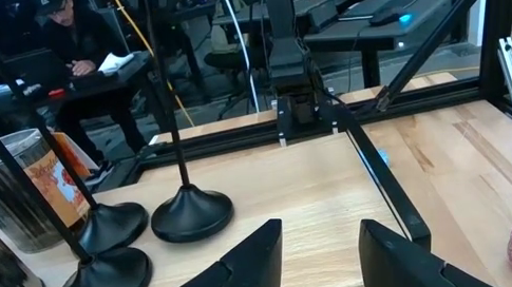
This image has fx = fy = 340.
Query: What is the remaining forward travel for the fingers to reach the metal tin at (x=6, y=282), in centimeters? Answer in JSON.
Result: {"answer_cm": 9.6}
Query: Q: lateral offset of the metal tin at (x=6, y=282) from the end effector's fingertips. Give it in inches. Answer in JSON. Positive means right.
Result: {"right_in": -8.0}
